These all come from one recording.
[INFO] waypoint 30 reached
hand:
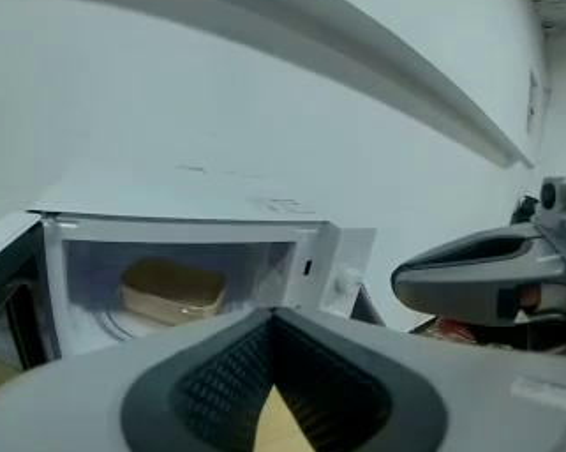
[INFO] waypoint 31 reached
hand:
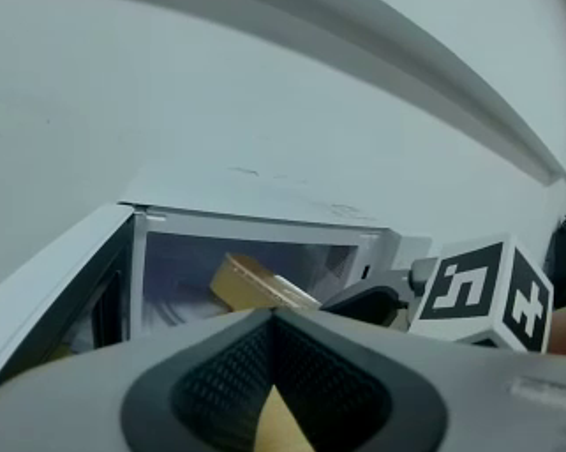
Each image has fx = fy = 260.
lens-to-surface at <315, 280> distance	47cm
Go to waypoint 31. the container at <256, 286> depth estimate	29cm
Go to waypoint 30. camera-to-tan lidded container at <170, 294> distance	39cm
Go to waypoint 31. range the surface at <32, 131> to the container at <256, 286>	61cm
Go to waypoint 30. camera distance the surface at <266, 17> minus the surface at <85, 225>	36cm
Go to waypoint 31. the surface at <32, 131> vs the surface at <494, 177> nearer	the surface at <32, 131>
